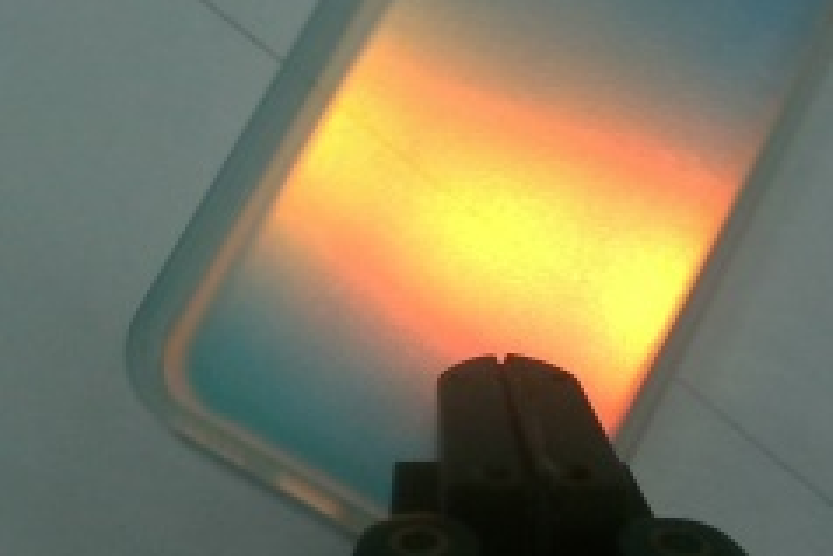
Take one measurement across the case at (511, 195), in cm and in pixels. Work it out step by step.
True size ~ 7.9 cm
Opposite edges: (280, 71), (702, 298)
Size in the image = sqrt((702 - 280)**2 + (298 - 71)**2) = 479 px
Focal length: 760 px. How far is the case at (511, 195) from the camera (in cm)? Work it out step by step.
Distance from the camera = focal length * true size / size in the image = 760 * 7.9 / 479 = 12.5 cm
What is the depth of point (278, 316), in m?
0.123
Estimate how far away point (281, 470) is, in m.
0.119
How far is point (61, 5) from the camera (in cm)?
13.8
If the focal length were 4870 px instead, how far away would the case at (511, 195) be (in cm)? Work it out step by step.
Distance from the camera = focal length * true size / size in the image = 4870 * 7.9 / 479 = 80.3 cm
